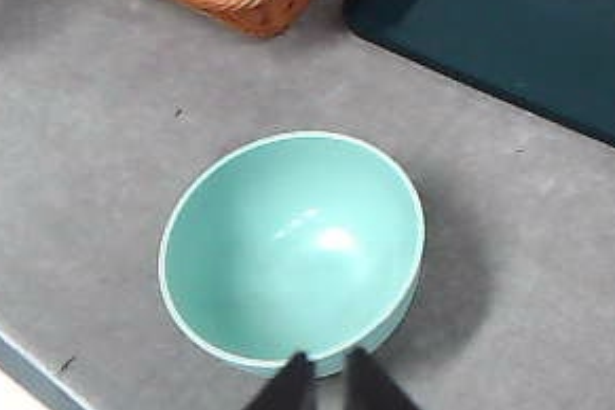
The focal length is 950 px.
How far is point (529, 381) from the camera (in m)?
0.413
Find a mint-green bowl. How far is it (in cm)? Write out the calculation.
Position in the image: (292, 241)
Endpoints: (161, 248), (421, 256)
Size in pixels = √((421 − 161)² + (256 − 248)²) = 260 px
Real size ≈ 11.8 cm
Distance from the camera = focal length × real size ÷ size in pixels = 950 × 11.8 ÷ 260 = 43.1 cm
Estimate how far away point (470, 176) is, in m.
0.483
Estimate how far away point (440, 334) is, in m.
0.435
